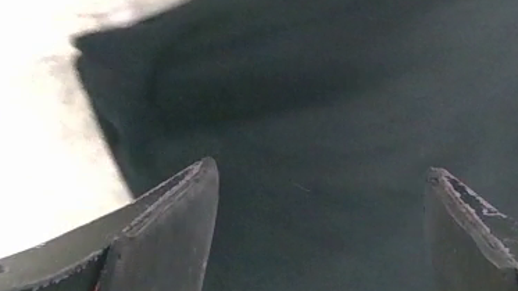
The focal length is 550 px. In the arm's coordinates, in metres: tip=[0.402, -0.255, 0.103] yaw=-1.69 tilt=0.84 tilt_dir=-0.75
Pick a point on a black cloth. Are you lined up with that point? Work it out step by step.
Black cloth: at (329, 85)
Spot straight below the gripper: (212, 116)
Gap right in the picture ≈ 0.051 m
Gap up in the picture ≈ 0.009 m
Picture right, in the arm's axes = (cos(yaw), sin(yaw)) = (cos(-1.69), sin(-1.69)) = (-0.119, -0.993)
Picture up, in the arm's axes = (-sin(yaw), cos(yaw)) = (0.993, -0.119)
Move = gap right × picture right + gap up × picture up = 0.051 × (-0.119, -0.993) + 0.009 × (0.993, -0.119) = (0.003, -0.052) m
Target = tip + move = (0.402, -0.255) + (0.003, -0.052) = (0.405, -0.307) m
Distance to move = √(0.003² + (-0.052)²) = 0.052 m
Lined up (within 0.02 m)? 0.052 ≥ 0.02, so no
